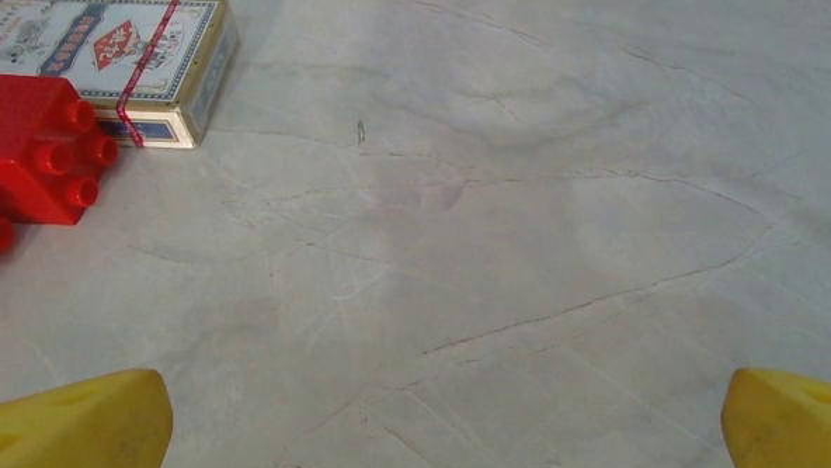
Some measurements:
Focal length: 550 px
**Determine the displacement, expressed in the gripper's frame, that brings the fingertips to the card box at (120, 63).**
left: 0.107 m, up: 0.031 m and forward: 0.114 m

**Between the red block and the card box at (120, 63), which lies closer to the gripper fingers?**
the red block

